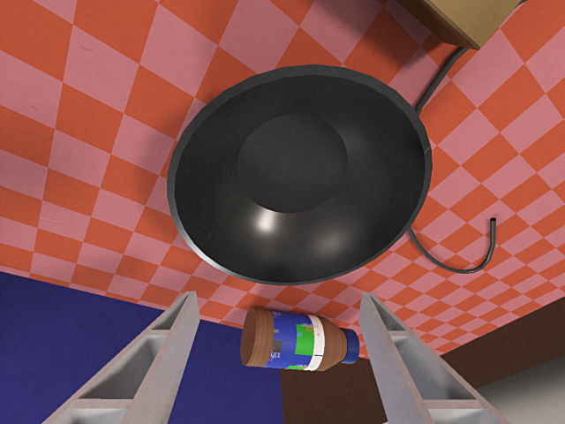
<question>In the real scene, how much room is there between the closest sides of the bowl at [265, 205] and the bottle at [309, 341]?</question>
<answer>About 73 millimeters</answer>
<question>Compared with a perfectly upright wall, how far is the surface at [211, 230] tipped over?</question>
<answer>About 24°</answer>
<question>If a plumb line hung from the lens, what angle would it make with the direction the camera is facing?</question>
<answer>About 39°</answer>
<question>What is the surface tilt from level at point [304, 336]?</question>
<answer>About 70°</answer>
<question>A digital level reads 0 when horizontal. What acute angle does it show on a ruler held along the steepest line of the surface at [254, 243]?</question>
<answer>About 55°</answer>
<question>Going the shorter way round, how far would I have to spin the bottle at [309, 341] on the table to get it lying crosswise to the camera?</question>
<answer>About 22°</answer>
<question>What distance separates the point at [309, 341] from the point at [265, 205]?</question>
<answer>About 129 millimeters</answer>
